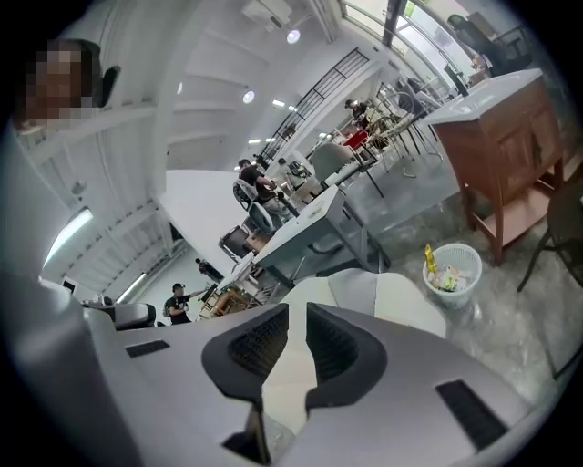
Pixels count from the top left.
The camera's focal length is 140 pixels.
Which object lies further away from the lens, the point at (217, 310) or the point at (402, 280)? Answer in a sentence.

For the point at (217, 310) versus the point at (402, 280), the deeper object is the point at (217, 310).

Find which of the seat at pixel (401, 300) and the point at (343, 253) lies farther from the camera. Answer in a sentence.

Of the seat at pixel (401, 300) and the point at (343, 253), the one farther from the camera is the point at (343, 253).

Compare the point at (401, 184) with the point at (422, 209): which one is closer to the camera? Answer in a sentence.

In this photo, of the point at (401, 184) and the point at (422, 209), the one closer to the camera is the point at (422, 209).

I'd like to know which is nearer the camera: the point at (371, 307) or the point at (332, 189). Answer in a sentence.

Between the point at (371, 307) and the point at (332, 189), the lens is nearest to the point at (371, 307).

Find the distance between the seat at pixel (401, 300) and the point at (343, 253). Roughly is fine. Answer in a sentence.

In the real scene, the seat at pixel (401, 300) and the point at (343, 253) are separated by 18 inches, point to point.

I'd like to know the distance between the point at (422, 209) and the point at (401, 184). Roughly is fine. Answer in a sentence.

The real-world distance between the point at (422, 209) and the point at (401, 184) is approximately 24 inches.

